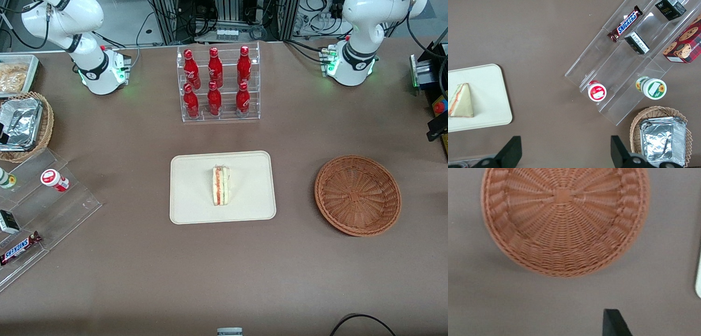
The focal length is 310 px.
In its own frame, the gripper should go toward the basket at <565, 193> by 7 centimeters to the right and 2 centimeters up.
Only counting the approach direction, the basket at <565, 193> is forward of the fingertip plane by 43 centimeters.
